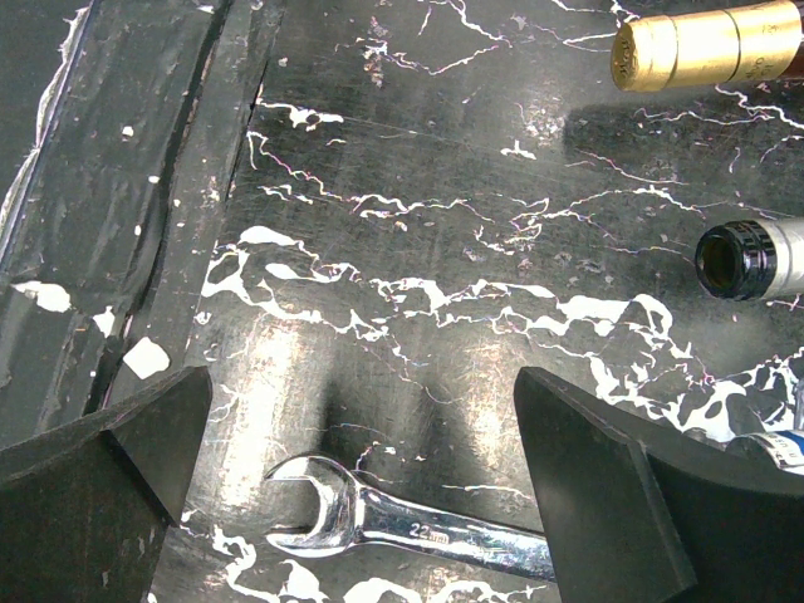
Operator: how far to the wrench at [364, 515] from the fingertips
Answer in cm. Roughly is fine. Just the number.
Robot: 11
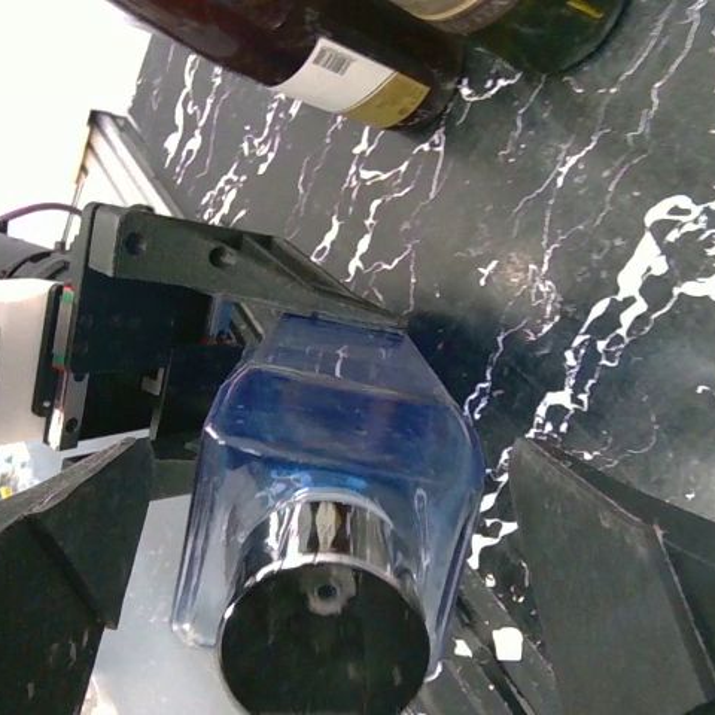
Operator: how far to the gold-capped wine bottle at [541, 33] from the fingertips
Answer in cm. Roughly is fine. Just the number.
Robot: 24
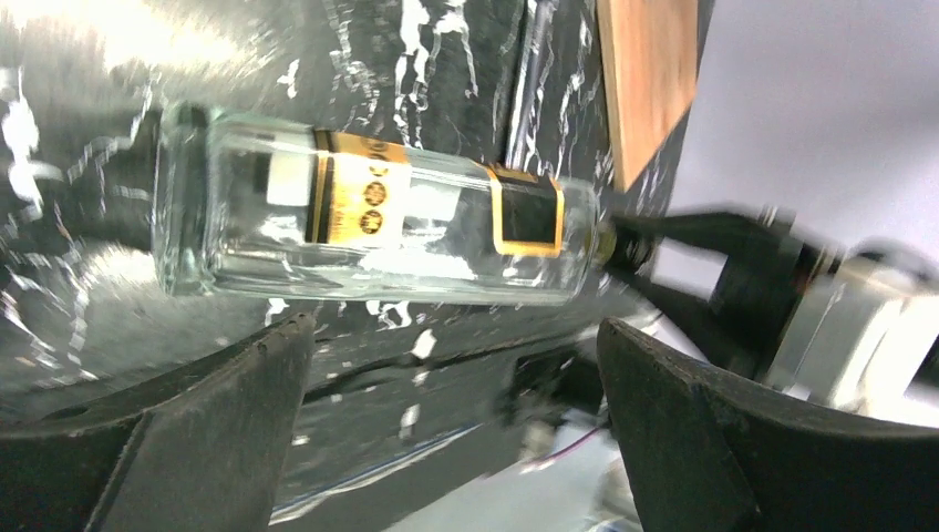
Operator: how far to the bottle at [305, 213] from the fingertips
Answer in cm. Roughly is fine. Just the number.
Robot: 6
